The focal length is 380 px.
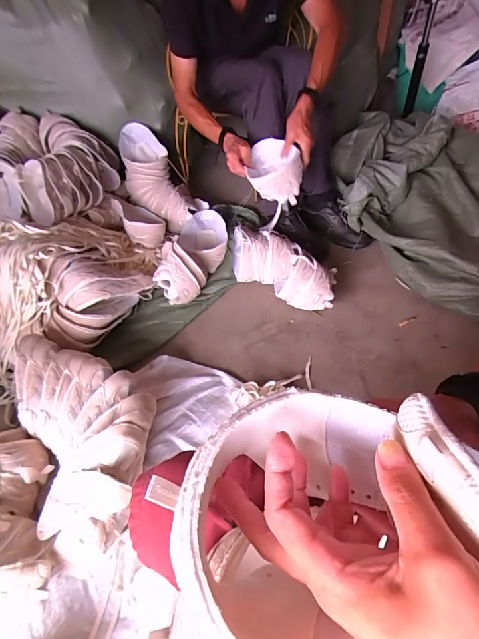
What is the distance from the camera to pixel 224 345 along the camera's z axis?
1.057 m

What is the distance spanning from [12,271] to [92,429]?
0.434 meters

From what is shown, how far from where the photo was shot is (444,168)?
3.954 ft

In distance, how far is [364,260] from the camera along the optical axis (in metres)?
1.260

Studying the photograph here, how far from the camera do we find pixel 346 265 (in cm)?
119.9

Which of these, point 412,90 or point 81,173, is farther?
point 412,90

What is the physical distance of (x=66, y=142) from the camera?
1.226 m

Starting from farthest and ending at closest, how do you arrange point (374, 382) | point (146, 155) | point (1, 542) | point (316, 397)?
point (146, 155)
point (374, 382)
point (1, 542)
point (316, 397)

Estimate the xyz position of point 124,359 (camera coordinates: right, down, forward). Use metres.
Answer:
(-0.310, 0.108, 1.006)

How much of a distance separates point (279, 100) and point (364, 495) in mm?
1219

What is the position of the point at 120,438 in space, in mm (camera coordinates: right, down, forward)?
(-222, 220, 696)

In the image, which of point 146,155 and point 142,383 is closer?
point 142,383

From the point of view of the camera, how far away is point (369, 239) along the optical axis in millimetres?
1238

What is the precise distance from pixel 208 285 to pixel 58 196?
498 mm

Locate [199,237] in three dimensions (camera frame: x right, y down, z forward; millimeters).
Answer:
(-139, -286, 1314)

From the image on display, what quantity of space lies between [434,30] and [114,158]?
136.5cm

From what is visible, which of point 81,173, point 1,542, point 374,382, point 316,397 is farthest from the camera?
point 81,173

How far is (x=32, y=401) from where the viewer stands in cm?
78.7

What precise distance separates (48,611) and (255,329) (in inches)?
29.88

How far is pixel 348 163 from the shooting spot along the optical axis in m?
1.458

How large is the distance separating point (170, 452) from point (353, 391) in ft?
1.514

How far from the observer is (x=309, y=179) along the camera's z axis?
1.280 m

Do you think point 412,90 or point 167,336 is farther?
point 412,90
